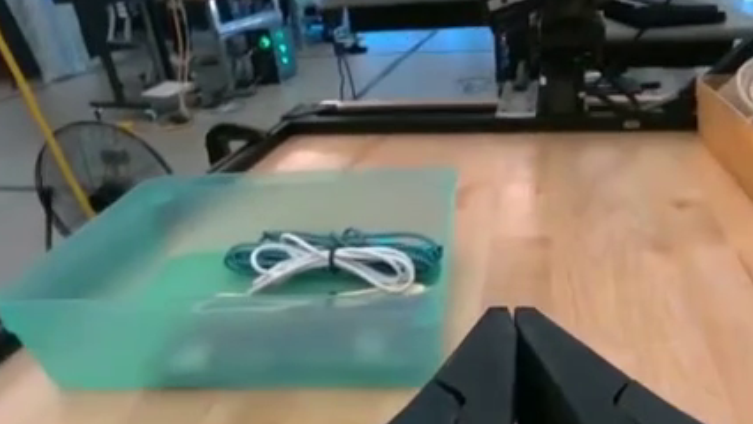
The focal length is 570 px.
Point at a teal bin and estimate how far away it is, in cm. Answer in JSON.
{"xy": [119, 315], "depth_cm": 30.2}
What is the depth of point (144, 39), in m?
4.256
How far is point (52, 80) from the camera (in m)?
4.693
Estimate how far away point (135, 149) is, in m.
2.134
